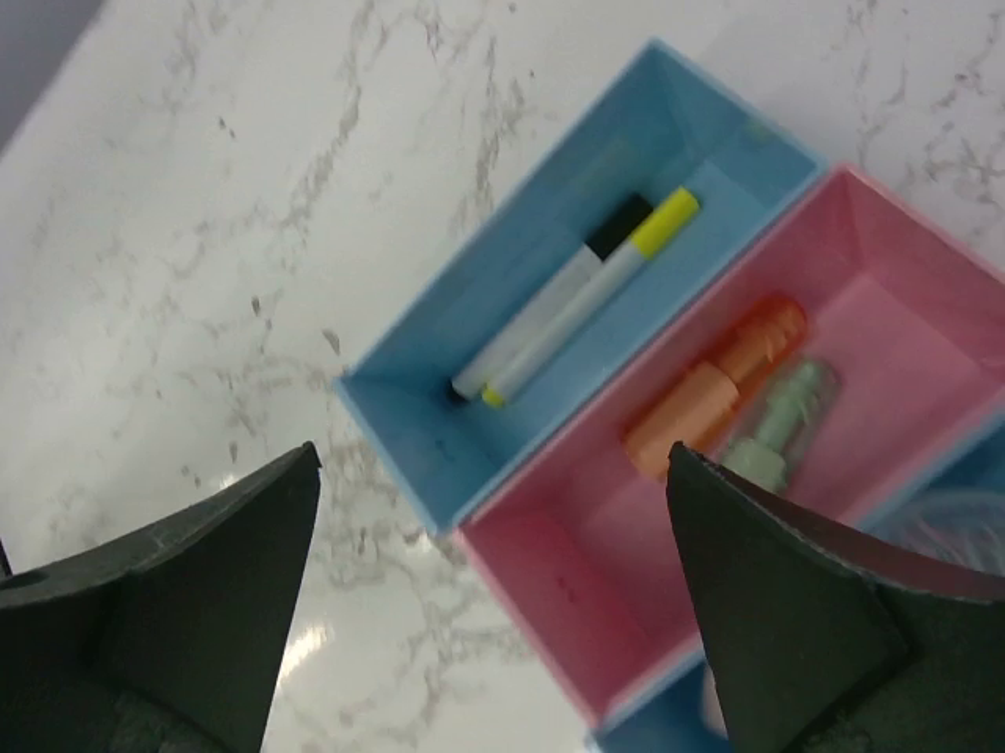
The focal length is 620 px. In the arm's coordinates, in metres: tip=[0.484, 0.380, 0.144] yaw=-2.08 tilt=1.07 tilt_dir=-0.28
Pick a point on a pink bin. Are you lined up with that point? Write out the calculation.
Pink bin: pixel (570, 545)
Going straight down, the gripper lands at: (604, 468)
Gap right in the picture ≈ -0.015 m
Gap up in the picture ≈ -0.031 m
Picture right, in the arm's axes = (cos(yaw), sin(yaw)) = (cos(-2.08), sin(-2.08)) = (-0.487, -0.873)
Picture up, in the arm's axes = (-sin(yaw), cos(yaw)) = (0.873, -0.487)
Move = gap right * picture right + gap up * picture up = -0.015 * (-0.487, -0.873) + (-0.031) * (0.873, -0.487) = (-0.020, 0.028) m
New position = tip + move = (0.484, 0.380) + (-0.020, 0.028) = (0.464, 0.408) m
Length of the move = sqrt((-0.020)^2 + 0.028^2) = 0.034 m
Lined up (within 0.02 m)? 0.034 >= 0.02, so no
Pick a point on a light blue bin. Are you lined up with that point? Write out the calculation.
Light blue bin: pixel (665, 129)
Going straight down, the gripper lands at: (604, 468)
Gap right in the picture ≈ 0.036 m
Gap up in the picture ≈ 0.132 m
Picture right, in the arm's axes = (cos(yaw), sin(yaw)) = (cos(-2.08), sin(-2.08)) = (-0.487, -0.873)
Picture up, in the arm's axes = (-sin(yaw), cos(yaw)) = (0.873, -0.487)
Move = gap right * picture right + gap up * picture up = 0.036 * (-0.487, -0.873) + 0.132 * (0.873, -0.487) = (0.098, -0.096) m
New position = tip + move = (0.484, 0.380) + (0.098, -0.096) = (0.582, 0.284) m
Length of the move = sqrt(0.098^2 + (-0.096)^2) = 0.137 m
Lined up (within 0.02 m)? 0.137 >= 0.02, so no
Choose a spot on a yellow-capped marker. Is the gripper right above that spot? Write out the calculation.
Yellow-capped marker: pixel (679, 207)
Going straight down, the gripper lands at: (604, 468)
Gap right in the picture ≈ 0.038 m
Gap up in the picture ≈ 0.105 m
Picture right, in the arm's axes = (cos(yaw), sin(yaw)) = (cos(-2.08), sin(-2.08)) = (-0.487, -0.873)
Picture up, in the arm's axes = (-sin(yaw), cos(yaw)) = (0.873, -0.487)
Move = gap right * picture right + gap up * picture up = 0.038 * (-0.487, -0.873) + 0.105 * (0.873, -0.487) = (0.073, -0.084) m
New position = tip + move = (0.484, 0.380) + (0.073, -0.084) = (0.557, 0.296) m
Length of the move = sqrt(0.073^2 + (-0.084)^2) = 0.111 m
Lined up (within 0.02 m)? 0.111 >= 0.02, so no
